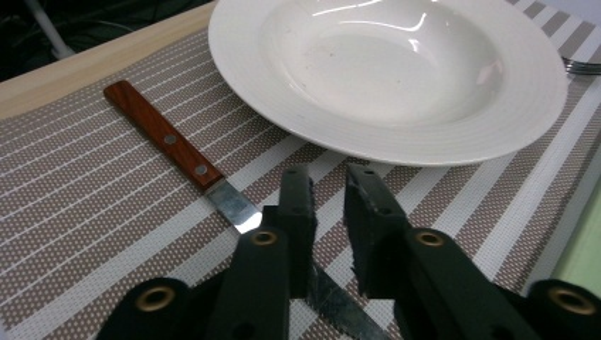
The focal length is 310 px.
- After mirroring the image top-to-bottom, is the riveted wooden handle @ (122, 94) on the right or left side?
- left
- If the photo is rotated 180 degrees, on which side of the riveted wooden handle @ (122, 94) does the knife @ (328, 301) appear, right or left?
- left
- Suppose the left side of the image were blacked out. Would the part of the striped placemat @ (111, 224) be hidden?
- yes
